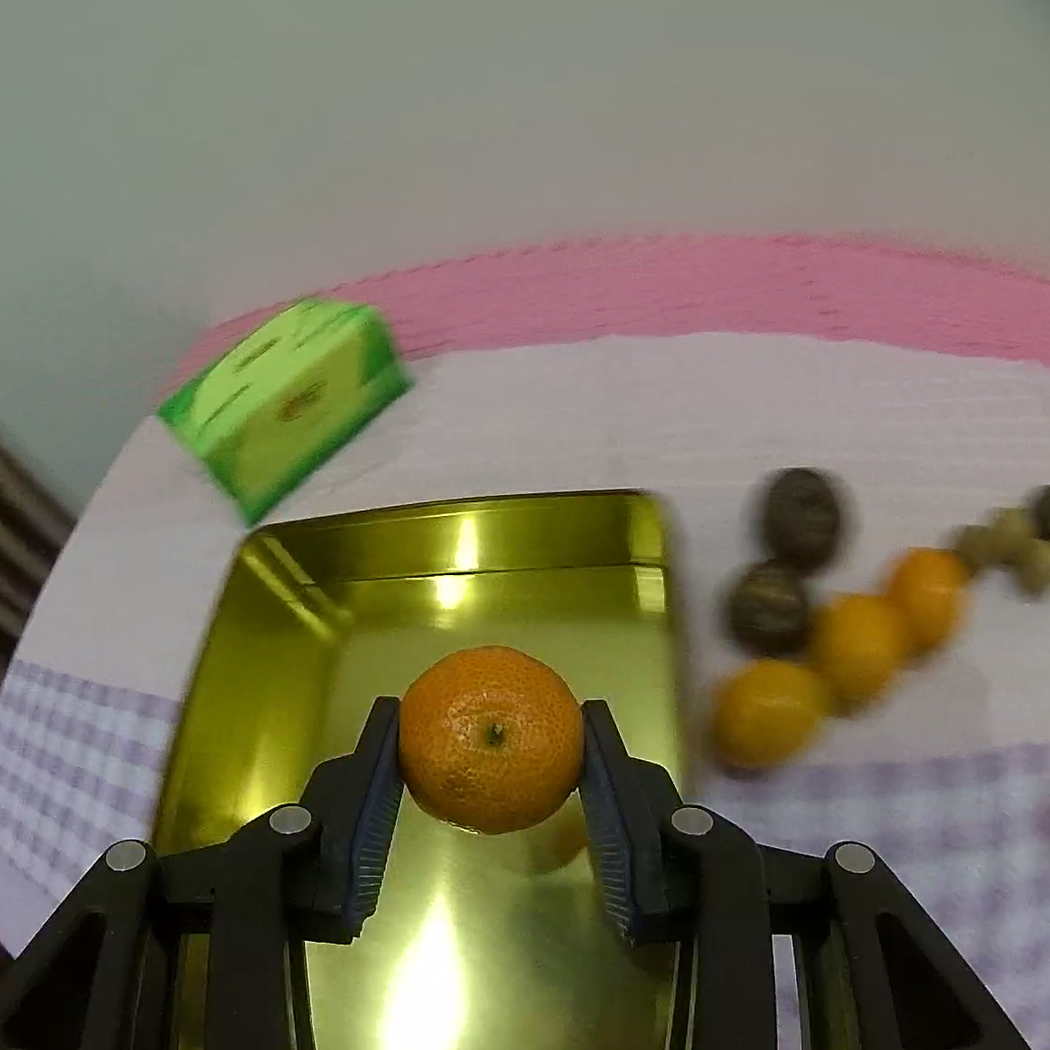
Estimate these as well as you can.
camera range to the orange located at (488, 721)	9.8 cm
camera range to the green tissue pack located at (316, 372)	27.1 cm
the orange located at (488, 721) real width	3.5 cm
